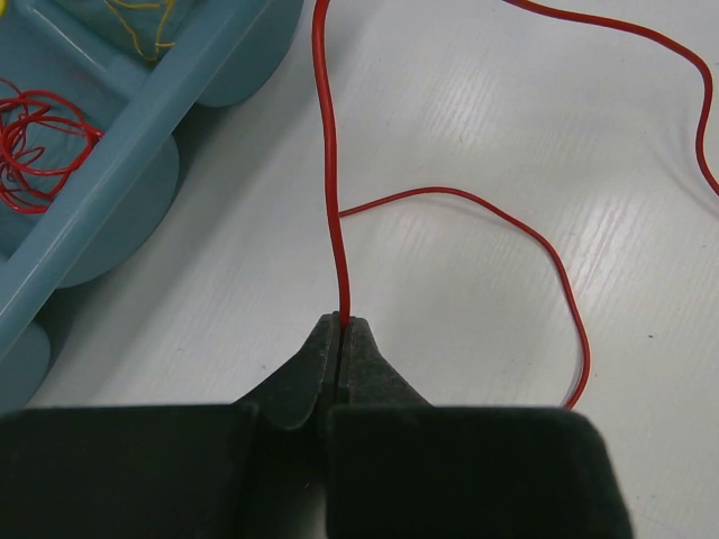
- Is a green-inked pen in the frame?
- no
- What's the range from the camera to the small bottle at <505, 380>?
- no small bottle visible
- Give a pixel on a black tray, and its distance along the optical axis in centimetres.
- no black tray in this image
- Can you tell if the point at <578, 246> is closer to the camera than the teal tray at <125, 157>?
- no
